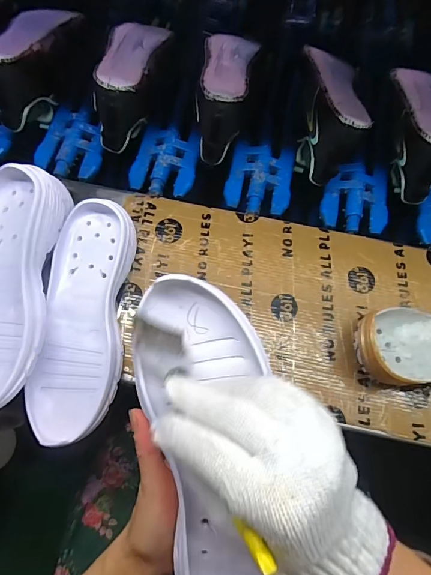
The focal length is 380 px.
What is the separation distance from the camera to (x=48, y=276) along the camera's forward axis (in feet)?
1.35

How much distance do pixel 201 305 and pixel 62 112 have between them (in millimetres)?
464

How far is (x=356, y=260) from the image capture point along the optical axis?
466mm

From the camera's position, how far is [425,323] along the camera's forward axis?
1.360 feet

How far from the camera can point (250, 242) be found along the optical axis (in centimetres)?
47.0

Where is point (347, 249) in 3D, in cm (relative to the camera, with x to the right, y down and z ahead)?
(16.5, -4.7, 47.0)

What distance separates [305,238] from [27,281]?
322 mm

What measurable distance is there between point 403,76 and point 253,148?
24.2cm

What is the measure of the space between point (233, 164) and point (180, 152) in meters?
0.08

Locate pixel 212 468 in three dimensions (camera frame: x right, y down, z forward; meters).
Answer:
(-0.001, 0.089, 0.186)

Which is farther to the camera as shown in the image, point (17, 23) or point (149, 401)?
point (17, 23)

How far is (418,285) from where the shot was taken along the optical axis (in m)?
0.46

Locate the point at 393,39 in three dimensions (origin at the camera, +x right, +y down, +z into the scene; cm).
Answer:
(31.8, -44.3, 67.5)

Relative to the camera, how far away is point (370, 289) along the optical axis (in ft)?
1.50

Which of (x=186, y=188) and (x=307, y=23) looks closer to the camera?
(x=186, y=188)

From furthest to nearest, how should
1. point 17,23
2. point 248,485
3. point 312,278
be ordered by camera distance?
point 17,23 > point 312,278 > point 248,485

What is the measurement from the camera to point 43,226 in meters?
0.40

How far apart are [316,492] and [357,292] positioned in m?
0.32

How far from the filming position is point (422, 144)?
0.47 meters

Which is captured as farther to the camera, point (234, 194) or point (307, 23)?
point (307, 23)

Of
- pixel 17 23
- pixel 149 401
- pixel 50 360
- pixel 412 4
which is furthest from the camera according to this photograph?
pixel 412 4

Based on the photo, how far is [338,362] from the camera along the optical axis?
426 mm

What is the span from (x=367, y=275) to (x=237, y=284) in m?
0.16
